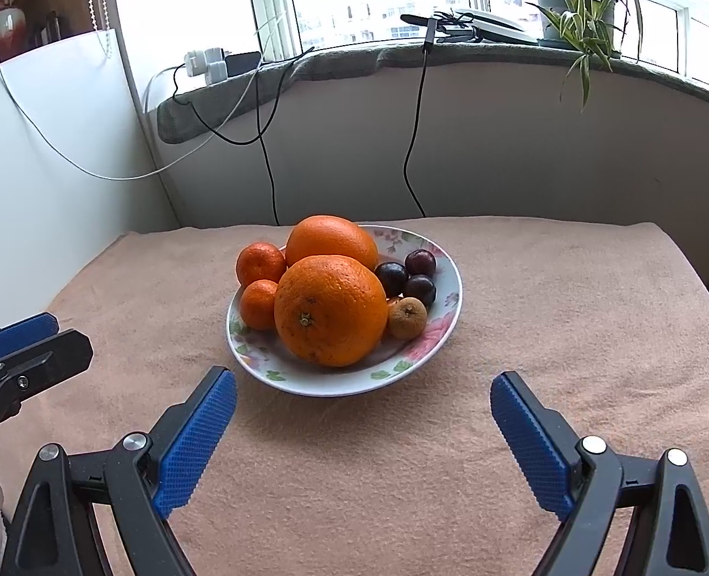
depth of the floral plate located at <436, 336> (cm):
20.7
depth of the small brown fruit located at <406, 318> (cm):
21.1
depth of point <472, 479> (cm):
15.5
